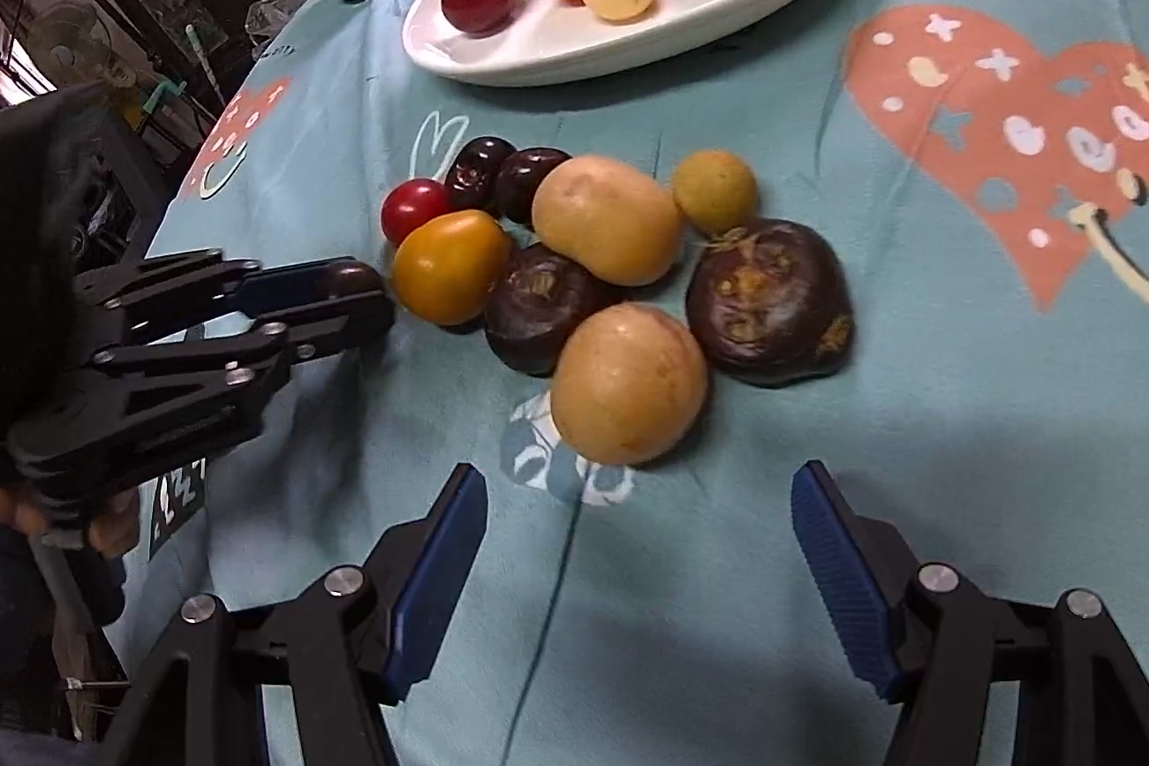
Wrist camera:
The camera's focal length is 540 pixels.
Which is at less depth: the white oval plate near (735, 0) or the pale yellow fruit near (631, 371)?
The pale yellow fruit
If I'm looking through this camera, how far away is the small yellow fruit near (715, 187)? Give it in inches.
Roughly 6.0 inches
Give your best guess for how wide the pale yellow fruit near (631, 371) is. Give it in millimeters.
Roughly 36 millimeters
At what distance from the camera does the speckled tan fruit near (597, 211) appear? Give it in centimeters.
Roughly 14.4 centimeters
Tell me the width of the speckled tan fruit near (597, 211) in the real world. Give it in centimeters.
Roughly 3.1 centimeters
